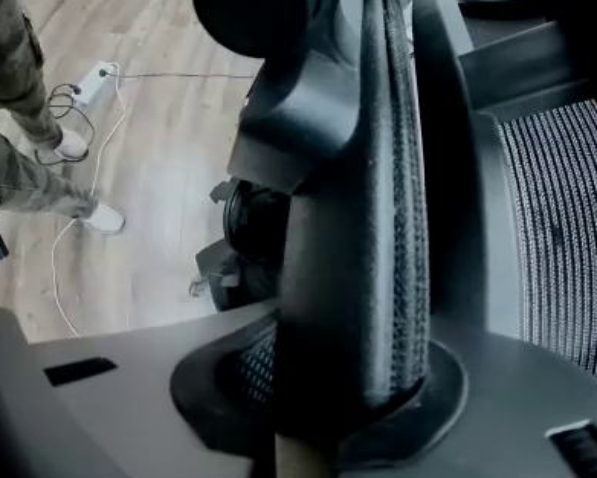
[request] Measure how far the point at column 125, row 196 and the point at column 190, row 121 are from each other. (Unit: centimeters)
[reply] 43.8 cm
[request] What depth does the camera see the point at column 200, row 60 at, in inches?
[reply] 36.8 in
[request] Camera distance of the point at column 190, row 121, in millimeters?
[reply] 937 mm
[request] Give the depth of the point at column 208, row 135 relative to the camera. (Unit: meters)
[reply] 0.978 m
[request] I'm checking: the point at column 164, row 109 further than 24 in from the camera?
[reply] yes
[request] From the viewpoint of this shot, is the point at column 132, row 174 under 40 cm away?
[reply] no
